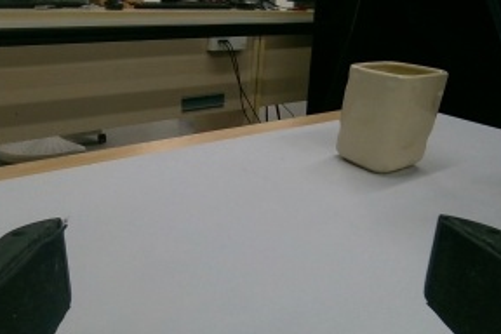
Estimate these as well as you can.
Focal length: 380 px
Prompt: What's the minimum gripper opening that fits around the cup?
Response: 97 millimetres.

